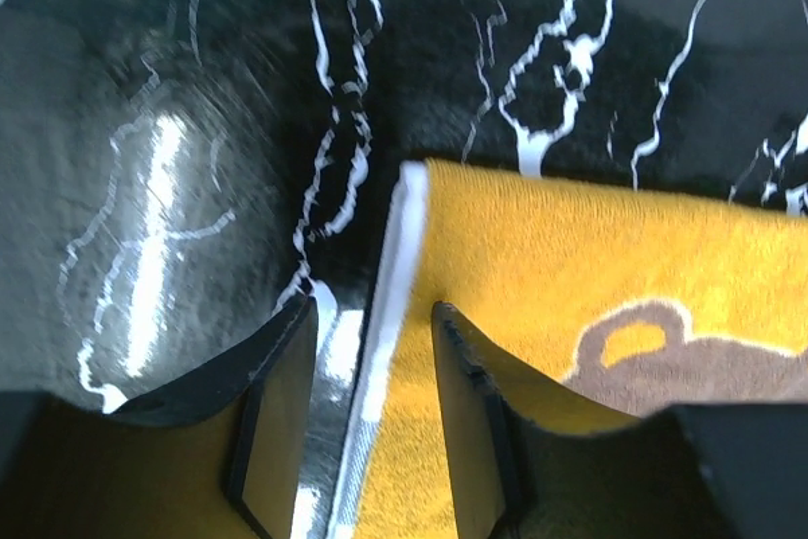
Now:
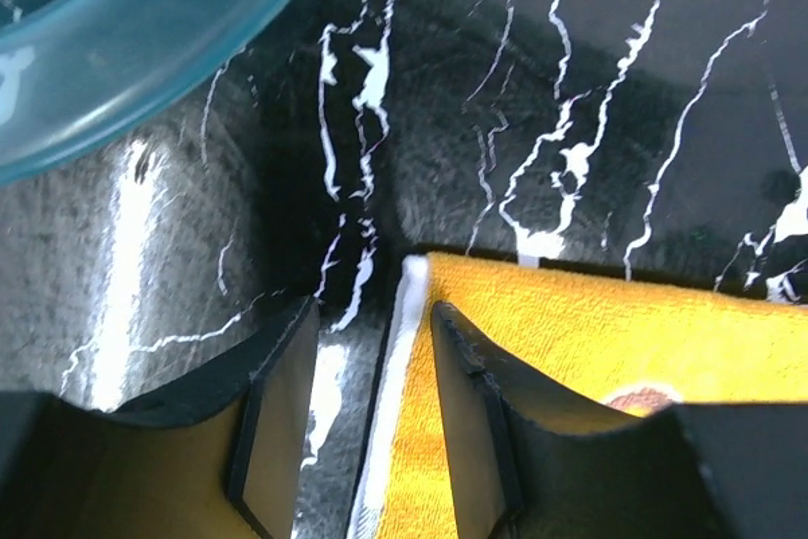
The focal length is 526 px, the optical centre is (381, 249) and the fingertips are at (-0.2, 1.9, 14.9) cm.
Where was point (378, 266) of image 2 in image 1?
[373, 166]
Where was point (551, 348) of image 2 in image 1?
[563, 265]
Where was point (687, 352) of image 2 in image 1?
[696, 262]
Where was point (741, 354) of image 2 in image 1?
[754, 266]
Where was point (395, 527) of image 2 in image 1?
[393, 440]
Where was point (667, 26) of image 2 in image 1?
out of view
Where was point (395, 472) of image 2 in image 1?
[393, 386]
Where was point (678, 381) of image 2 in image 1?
[687, 295]
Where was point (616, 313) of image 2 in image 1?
[627, 223]
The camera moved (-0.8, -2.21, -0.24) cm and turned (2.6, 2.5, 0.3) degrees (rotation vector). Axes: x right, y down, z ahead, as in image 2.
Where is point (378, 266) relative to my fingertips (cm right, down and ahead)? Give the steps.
Same point in image 1: (373, 166)
Lens distortion: small
Corrected for the turn = (373, 166) rotated by (-2.6, -2.5, -0.3) degrees = (350, 190)
Shift in y = 190 - 266 = -76 px
Pixels from centre = 190 - 249 = -59 px
Depth = (focal length * move down - pixels from centre * move ahead) / shift = (526 * (-2.21) - (-59) * (-0.24)) / (-76) = (-1162.46 - 14.16) / (-76) = -1176.62 / (-76) = 15.5 cm
Right of the camera = (x - centre x) * depth / focal length = (378 - 381) * 15.5 / 526 = -0.1 cm
Down from the camera = (y - centre y) * depth / focal length = (266 - 249) * 15.5 / 526 = 0.5 cm
Offset = (right, down, depth) - fingertips = (-0.1, 0.5, 15.5) - (-0.2, 1.9, 14.9) = (0.1, -1.4, 0.6) cm
Would closing now pinch that exact spot? maybe
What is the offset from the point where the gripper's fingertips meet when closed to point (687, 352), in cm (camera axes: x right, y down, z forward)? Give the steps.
Same point in image 1: (696, 262)
Lens distortion: small
Corrected for the turn = (696, 262) rotated by (-2.6, -2.5, -0.3) degrees = (666, 284)
Shift in y = 284 - 352 = -68 px
Pixels from centre = 284 - 249 = 35 px
Depth = (focal length * move down - pixels from centre * move ahead) / shift = (526 * (-2.21) - 35 * (-0.24)) / (-68) = (-1162.46 - (-8.4)) / (-68) = -1154.06 / (-68) = 17.0 cm
Right of the camera ≈ 10.1 cm
Down from the camera ≈ 3.4 cm
Offset = (right, down, depth) - fingertips = (10.1, 3.4, 17.0) - (-0.2, 1.9, 14.9) = (10.3, 1.5, 2.1) cm
Would closing now pinch that exact spot? no
